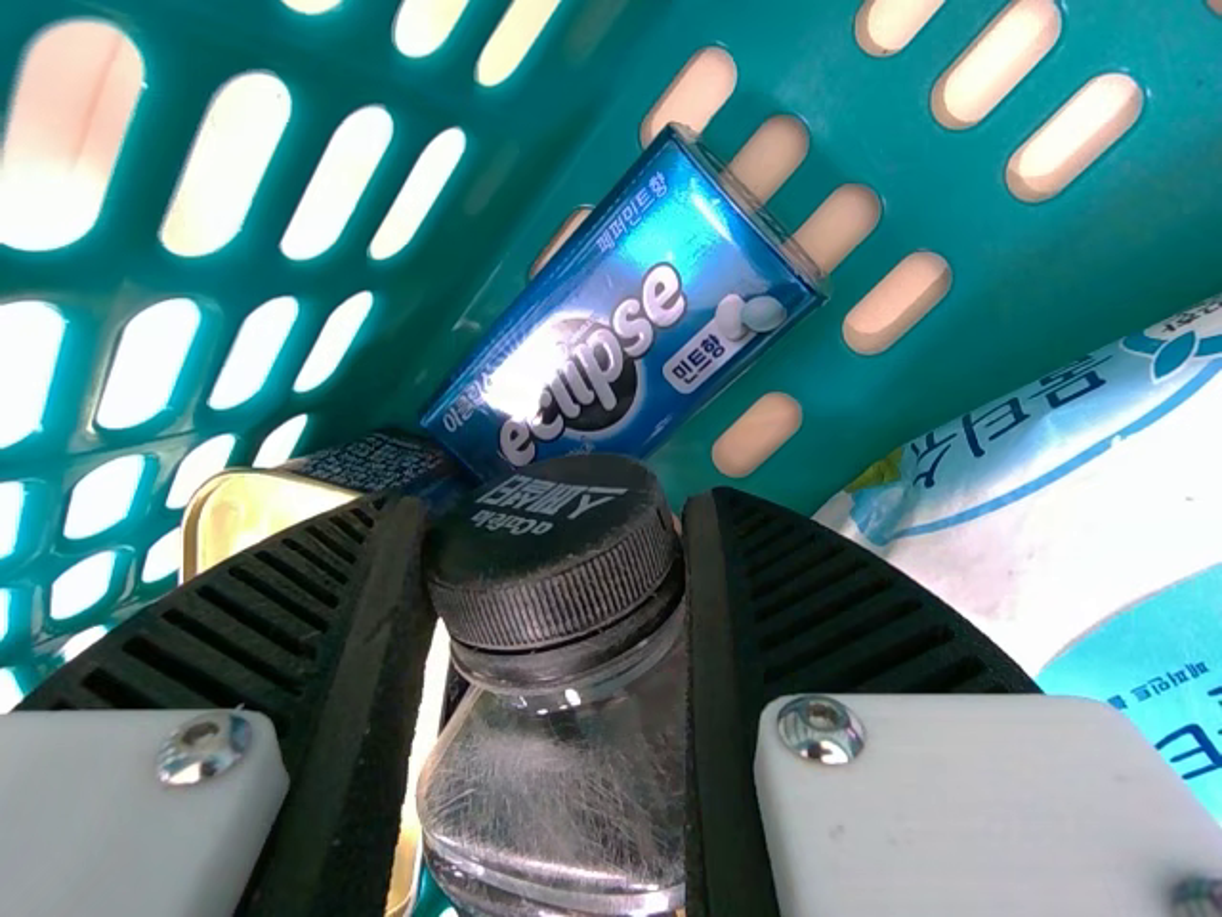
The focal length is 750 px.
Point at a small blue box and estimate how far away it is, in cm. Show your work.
Location: (676, 281)
Endpoints: (545, 269), (689, 414)
Span in pixels = √((689 - 545)² + (414 - 269)²) = 204 px
Real span ≈ 3.6 cm
Depth = focal length × real span / span in pixels = 750 × 3.6 / 204 = 13.2 cm
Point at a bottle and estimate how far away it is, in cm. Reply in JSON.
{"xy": [537, 839], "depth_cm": 10.1}
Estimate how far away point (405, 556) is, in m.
0.104
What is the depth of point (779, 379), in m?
0.149
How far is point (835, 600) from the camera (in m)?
0.093
